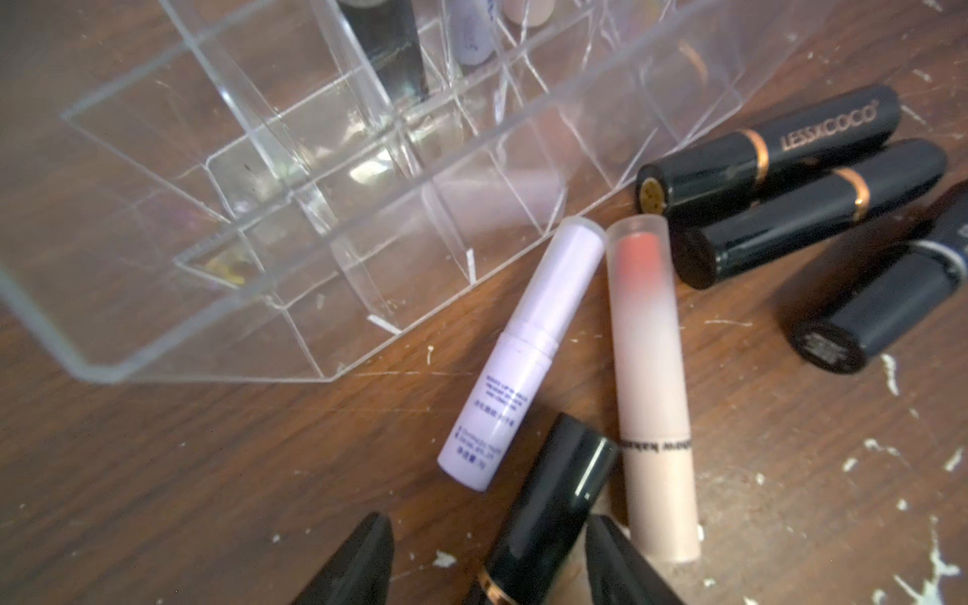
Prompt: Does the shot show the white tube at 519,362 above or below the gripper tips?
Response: In the shot, the white tube at 519,362 is above the gripper tips.

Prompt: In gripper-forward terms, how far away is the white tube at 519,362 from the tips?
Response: The remaining forward travel before the fingers are even with the white tube at 519,362 is 2.3 cm.

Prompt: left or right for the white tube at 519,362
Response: The lateral correction needed for the white tube at 519,362 is to the right.

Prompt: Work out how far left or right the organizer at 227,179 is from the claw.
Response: Compared with the fingertips, the organizer at 227,179 sits off to the side by 9.5 cm to the left.

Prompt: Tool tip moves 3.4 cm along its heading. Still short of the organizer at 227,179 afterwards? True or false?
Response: True

